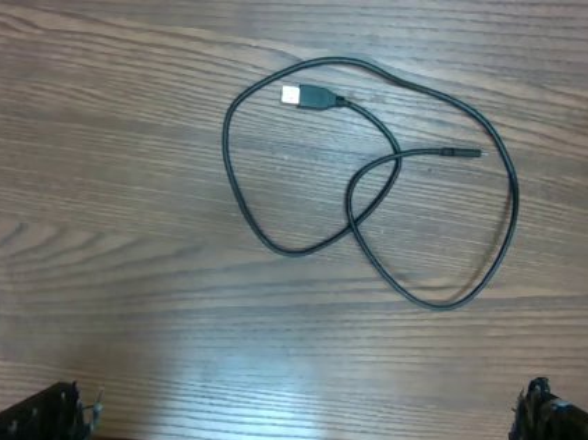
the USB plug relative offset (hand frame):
3 mm right; 27 mm up; 287 mm forward.
